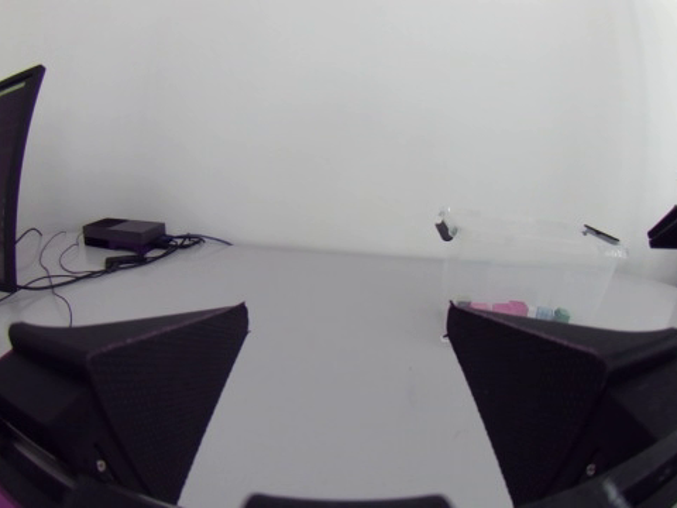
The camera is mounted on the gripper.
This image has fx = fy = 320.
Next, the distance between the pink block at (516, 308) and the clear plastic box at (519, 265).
Just about 0.066 m.
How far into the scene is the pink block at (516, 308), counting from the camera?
Roughly 0.383 m.
